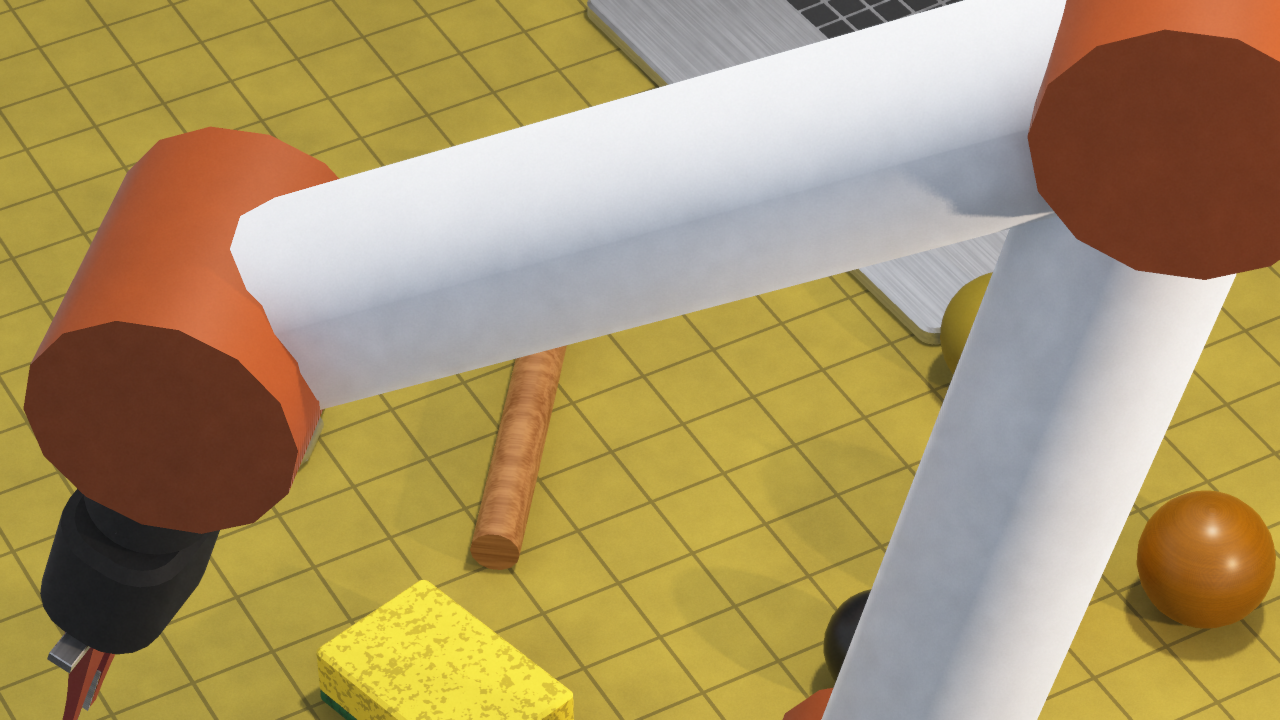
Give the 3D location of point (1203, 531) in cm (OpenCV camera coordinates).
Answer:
(26.9, 8.2, 177.2)

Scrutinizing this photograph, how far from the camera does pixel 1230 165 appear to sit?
1213mm

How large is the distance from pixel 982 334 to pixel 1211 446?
23.43 inches

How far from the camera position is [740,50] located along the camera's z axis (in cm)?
213.9

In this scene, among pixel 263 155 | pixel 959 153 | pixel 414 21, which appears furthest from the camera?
pixel 414 21

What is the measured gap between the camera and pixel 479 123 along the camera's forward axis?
2111mm

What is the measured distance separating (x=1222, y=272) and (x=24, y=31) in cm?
110.0

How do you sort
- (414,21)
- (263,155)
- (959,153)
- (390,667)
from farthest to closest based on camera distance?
1. (414,21)
2. (390,667)
3. (263,155)
4. (959,153)

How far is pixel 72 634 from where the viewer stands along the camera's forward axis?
1503 millimetres

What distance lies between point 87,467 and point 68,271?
665 mm

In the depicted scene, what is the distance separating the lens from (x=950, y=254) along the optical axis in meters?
2.004

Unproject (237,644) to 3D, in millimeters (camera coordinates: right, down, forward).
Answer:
(-196, 139, 1812)

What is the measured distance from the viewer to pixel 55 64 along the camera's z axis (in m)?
2.155

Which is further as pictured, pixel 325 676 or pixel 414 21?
pixel 414 21

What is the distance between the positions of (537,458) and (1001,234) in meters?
0.306

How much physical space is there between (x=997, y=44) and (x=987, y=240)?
0.772 m

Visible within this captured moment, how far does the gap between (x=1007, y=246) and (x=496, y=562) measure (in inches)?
22.56

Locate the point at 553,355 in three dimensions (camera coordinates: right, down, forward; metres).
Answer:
(-0.045, -0.002, 1.932)

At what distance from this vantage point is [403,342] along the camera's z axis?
1.327m

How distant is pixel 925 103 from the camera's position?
1248mm

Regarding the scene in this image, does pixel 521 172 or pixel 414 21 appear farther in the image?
pixel 414 21

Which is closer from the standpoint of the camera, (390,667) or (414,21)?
(390,667)

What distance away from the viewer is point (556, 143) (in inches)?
51.47
